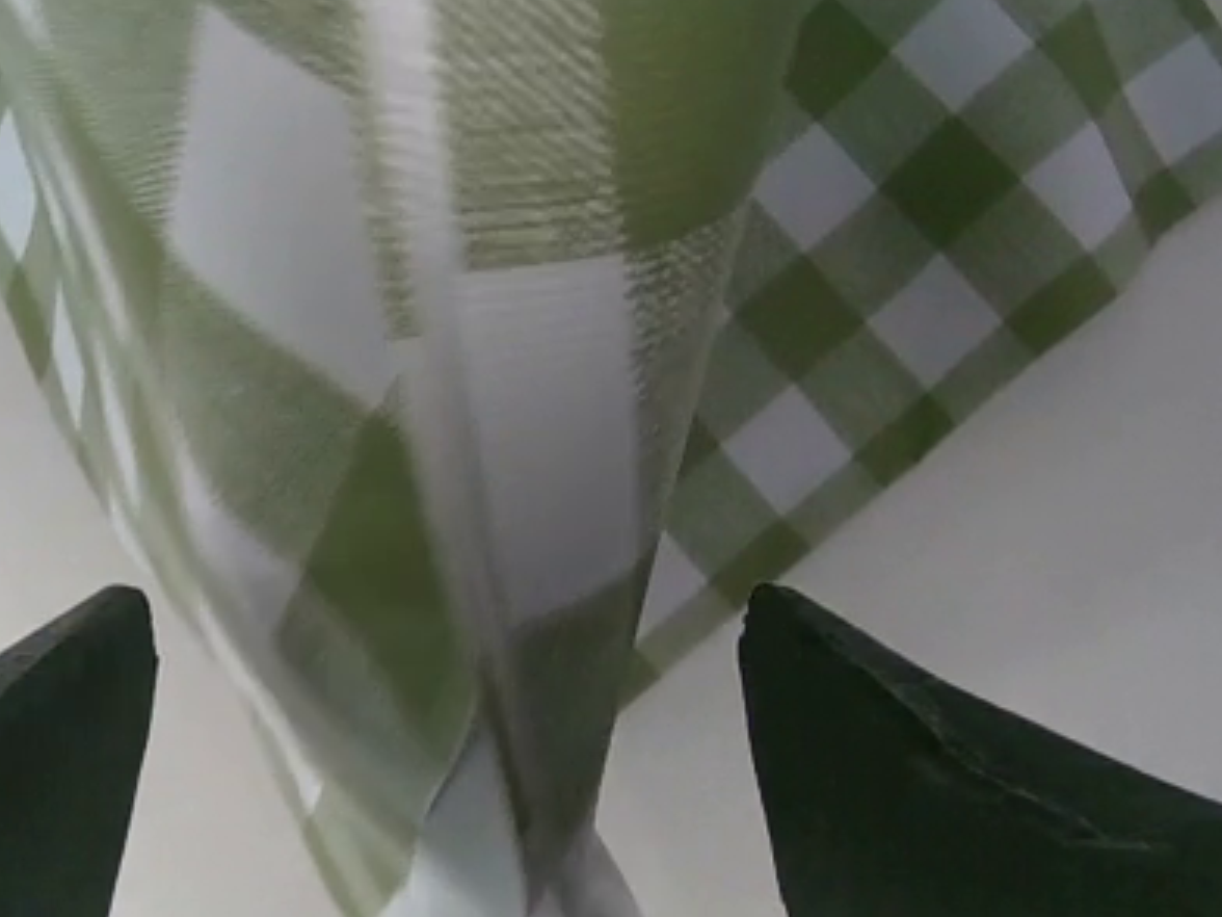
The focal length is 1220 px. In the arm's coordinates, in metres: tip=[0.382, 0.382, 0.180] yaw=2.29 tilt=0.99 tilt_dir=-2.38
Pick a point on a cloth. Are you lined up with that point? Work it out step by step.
Cloth: pixel (506, 160)
Spot straight below the gripper: (443, 611)
Offset right in the picture ≈ 0.008 m
Offset up in the picture ≈ 0.026 m
Picture right, in the arm's axes = (cos(yaw), sin(yaw)) = (cos(2.29), sin(2.29)) = (-0.659, 0.752)
Picture up, in the arm's axes = (-sin(yaw), cos(yaw)) = (-0.752, -0.659)
Move = offset right · picture right + offset up · picture up = 0.008 · (-0.659, 0.752) + 0.026 · (-0.752, -0.659) = (-0.025, -0.011) m
New position = tip + move = (0.382, 0.382) + (-0.025, -0.011) = (0.357, 0.371) m
Length of the move = √((-0.025)² + (-0.011)²) = 0.027 m
Lined up (within 0.02 m)? 0.027 ≥ 0.02, so no
